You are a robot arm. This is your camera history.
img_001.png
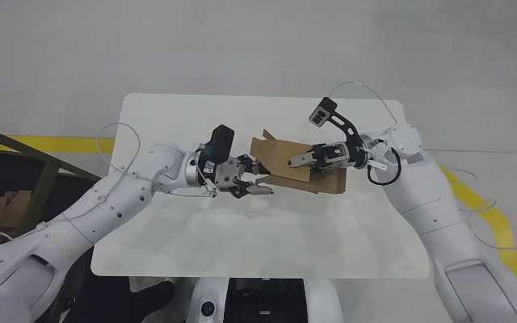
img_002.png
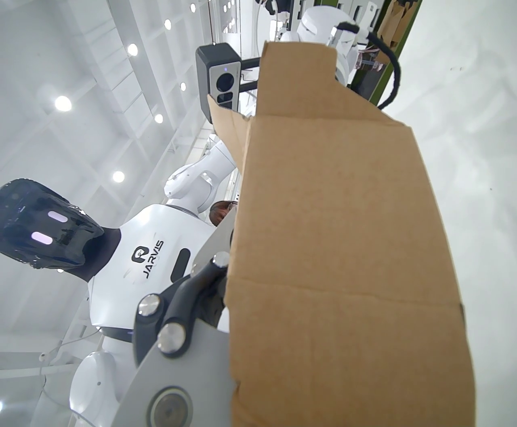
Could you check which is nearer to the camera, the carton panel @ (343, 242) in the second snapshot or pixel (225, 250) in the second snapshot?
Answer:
carton panel @ (343, 242) in the second snapshot
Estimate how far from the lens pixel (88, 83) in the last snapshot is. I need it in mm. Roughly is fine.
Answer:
3510
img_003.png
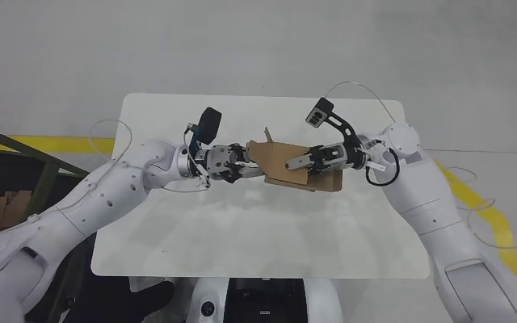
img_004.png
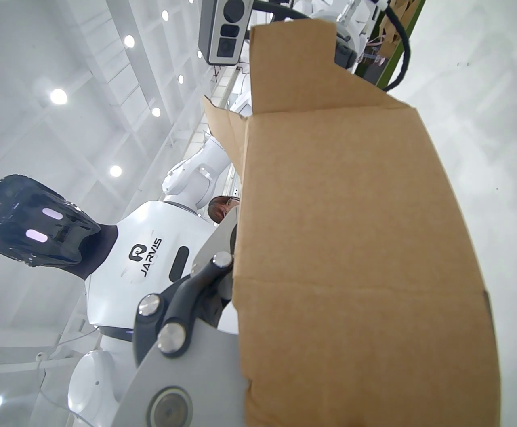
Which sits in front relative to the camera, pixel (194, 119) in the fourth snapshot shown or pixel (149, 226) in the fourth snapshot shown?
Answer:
pixel (149, 226) in the fourth snapshot shown
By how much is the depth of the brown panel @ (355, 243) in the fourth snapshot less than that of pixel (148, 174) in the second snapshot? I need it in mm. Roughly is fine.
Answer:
4914
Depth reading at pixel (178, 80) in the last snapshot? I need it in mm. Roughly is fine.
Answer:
5332
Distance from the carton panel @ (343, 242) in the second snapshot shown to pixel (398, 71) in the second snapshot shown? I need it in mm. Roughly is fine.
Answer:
243
